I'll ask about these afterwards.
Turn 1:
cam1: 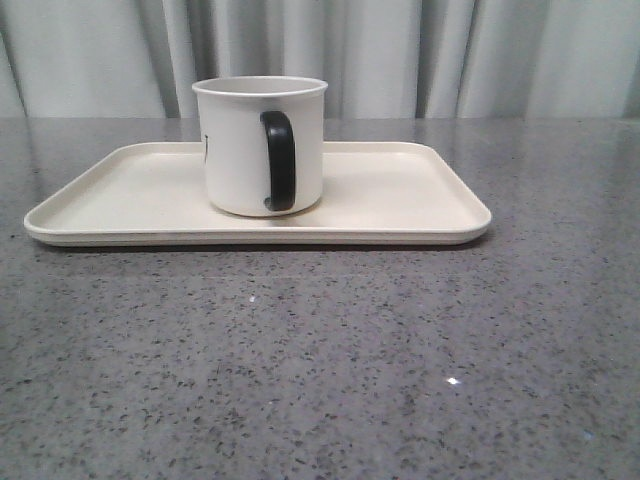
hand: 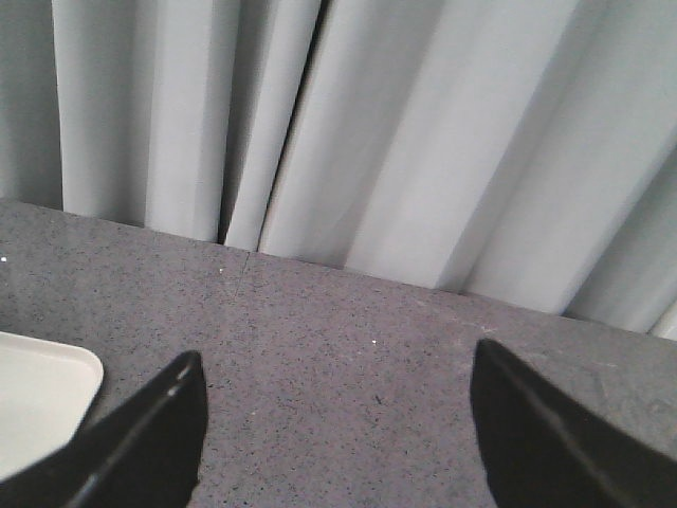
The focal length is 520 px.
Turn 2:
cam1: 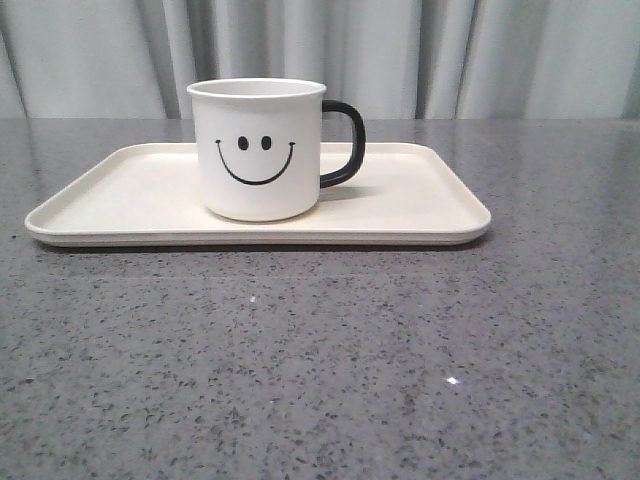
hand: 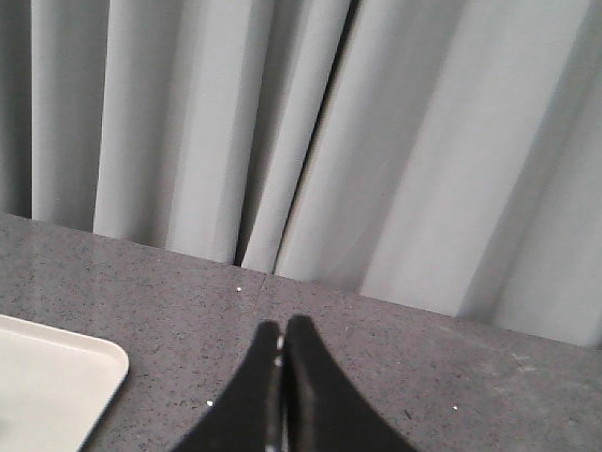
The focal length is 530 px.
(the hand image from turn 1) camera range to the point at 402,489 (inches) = 17.6
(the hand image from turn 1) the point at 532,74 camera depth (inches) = 20.1
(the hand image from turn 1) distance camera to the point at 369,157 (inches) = 24.0
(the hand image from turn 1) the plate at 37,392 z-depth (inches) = 17.2
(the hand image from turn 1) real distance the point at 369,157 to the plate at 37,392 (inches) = 15.9
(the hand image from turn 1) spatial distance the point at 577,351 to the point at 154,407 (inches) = 25.6
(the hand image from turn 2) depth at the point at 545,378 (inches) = 23.2
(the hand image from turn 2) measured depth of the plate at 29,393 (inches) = 16.5
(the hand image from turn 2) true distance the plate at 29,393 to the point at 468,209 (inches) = 18.8
